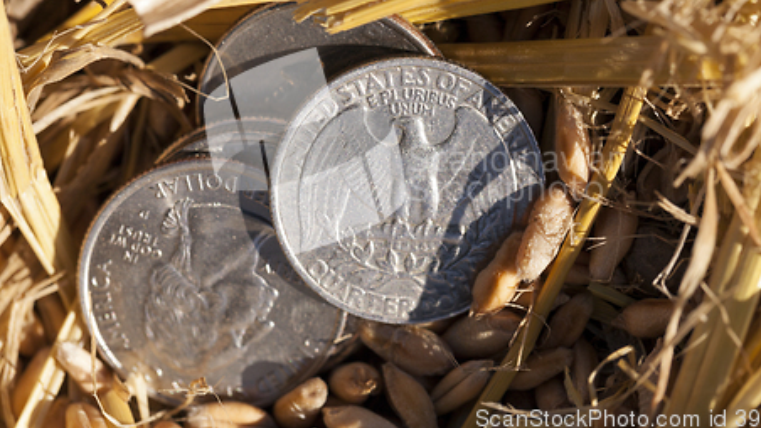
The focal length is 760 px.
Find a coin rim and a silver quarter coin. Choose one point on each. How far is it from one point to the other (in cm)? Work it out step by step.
Coin rim: at (320, 95), depth ≈ 6.7 cm
Silver quarter coin: at (403, 186), depth ≈ 6.9 cm
Offset in the image plane ≈ 1.1 cm
Depth offset = 6.9 − 6.7 = 0.2 cm
Straight-line distance = √(offset in the image plane² + depth offset²) = √(1.1² + 0.2²) = 1.1 cm
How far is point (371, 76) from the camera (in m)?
0.067
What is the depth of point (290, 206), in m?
0.068
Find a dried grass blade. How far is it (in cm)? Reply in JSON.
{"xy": [574, 63], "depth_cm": 6.5}
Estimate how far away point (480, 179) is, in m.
0.069
